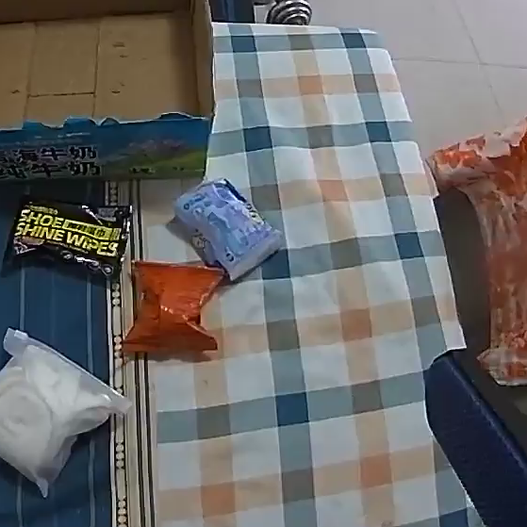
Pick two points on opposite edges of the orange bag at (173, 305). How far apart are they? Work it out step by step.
Actual size ≈ 8.6 cm
Opposite edges: (168, 356), (178, 264)
Size in the image = √((178 − 168)² + (356 − 264)²) = 93 px
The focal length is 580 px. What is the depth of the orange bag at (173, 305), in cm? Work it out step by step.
Distance = focal length × actual size ÷ size in the image = 580 × 8.6 ÷ 93 = 53.6 cm
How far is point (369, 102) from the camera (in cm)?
66.3
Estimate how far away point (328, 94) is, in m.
0.665
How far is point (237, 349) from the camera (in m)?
0.521
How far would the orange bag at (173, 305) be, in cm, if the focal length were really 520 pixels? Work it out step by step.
Distance = focal length × actual size ÷ size in the image = 520 × 8.6 ÷ 93 = 48.1 cm
